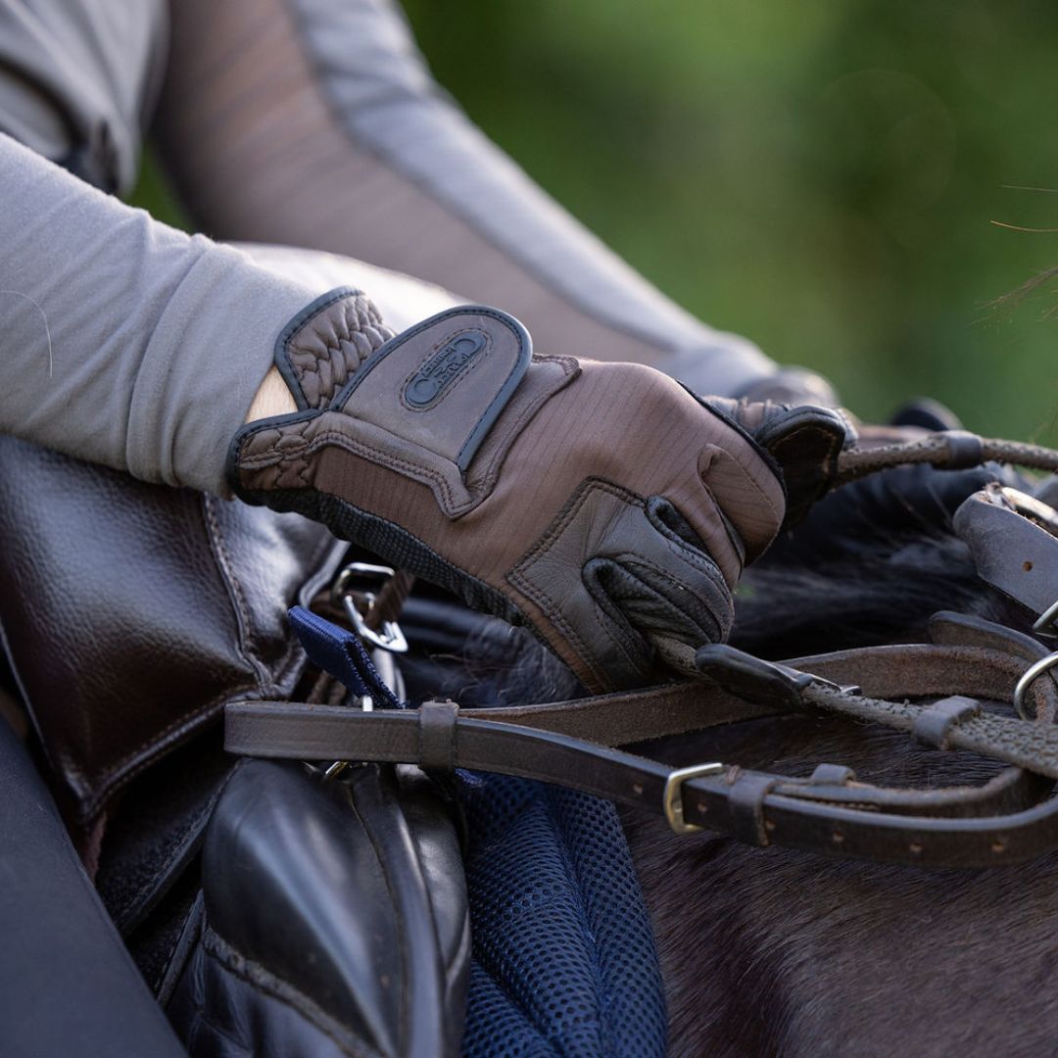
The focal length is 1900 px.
**From this vantage point, how far off is the navy strap at (342,657)?
1. 61 cm 2. 114 cm 3. 33 cm 4. 213 cm**
1

**Estimate the distance that separates the brass buckle at (677,793) and the brown leather riding glove at (517,480).
1. 22 cm 2. 11 cm**
2

**Can you tell how far the brown leather riding glove at (517,480) is from the camera?
1. 24 cm 2. 38 cm 3. 97 cm 4. 61 cm**
4

**Tell me if the metal buckle at (364,606) is farther away than the brass buckle at (677,793).
1. No 2. Yes**
2

